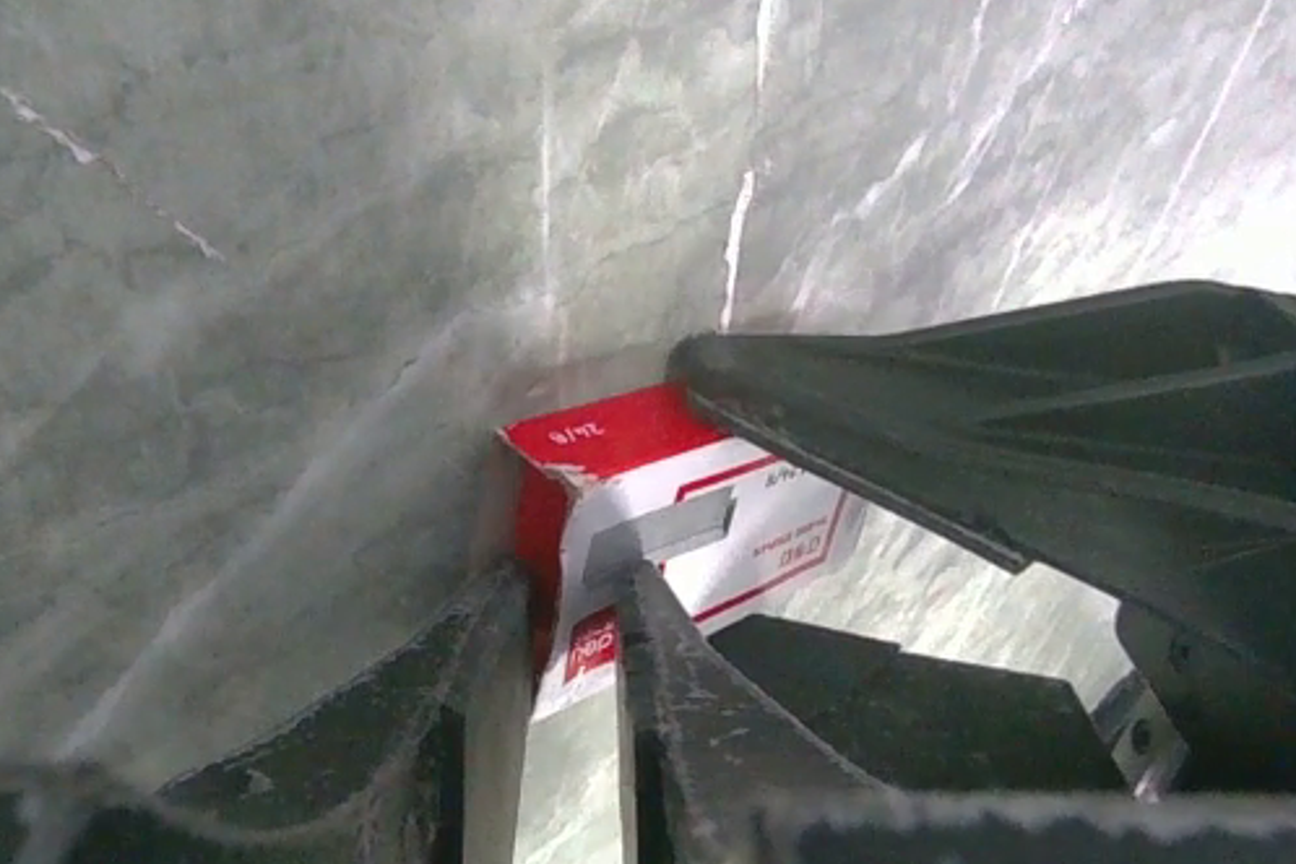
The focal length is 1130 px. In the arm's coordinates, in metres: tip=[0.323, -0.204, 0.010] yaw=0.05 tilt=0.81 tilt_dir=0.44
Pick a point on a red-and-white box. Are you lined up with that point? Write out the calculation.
Red-and-white box: pixel (646, 487)
Going straight down, the gripper lands at: (570, 573)
Error right in the picture ≈ 0.009 m
Error up in the picture ≈ 0.014 m
Picture right, in the arm's axes = (cos(yaw), sin(yaw)) = (cos(0.05), sin(0.05)) = (0.999, 0.050)
Picture up, in the arm's axes = (-sin(yaw), cos(yaw)) = (-0.050, 0.999)
Move = error right * picture right + error up * picture up = 0.009 * (0.999, 0.050) + 0.014 * (-0.050, 0.999) = (0.008, 0.014) m
Goal = tip + move = (0.323, -0.204) + (0.008, 0.014) = (0.331, -0.190) m
Length of the move = sqrt(0.008^2 + 0.014^2) = 0.016 m
Lined up (within 0.02 m)? 0.016 < 0.02, so yes
